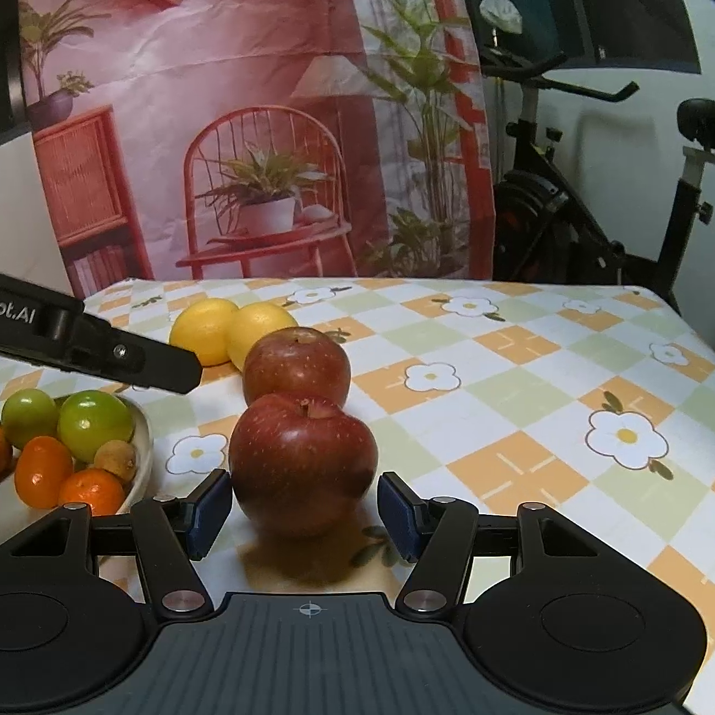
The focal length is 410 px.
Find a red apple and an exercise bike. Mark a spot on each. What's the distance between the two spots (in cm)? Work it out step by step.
Red apple: pixel (303, 460), depth ≈ 12.3 cm
Exercise bike: pixel (548, 237), depth ≈ 103.8 cm
Gap in the image plane ≈ 88.3 cm
Depth gap = 103.8 - 12.3 = 91.5 cm
Distance = sqrt(gap in the image plane^2 + depth gap^2) = sqrt(88.3^2 + 91.5^2) = 127.2 cm
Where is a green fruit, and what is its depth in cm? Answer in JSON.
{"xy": [93, 418], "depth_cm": 22.3}
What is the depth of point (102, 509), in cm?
17.7
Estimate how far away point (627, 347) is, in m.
0.266
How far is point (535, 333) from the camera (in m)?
0.310
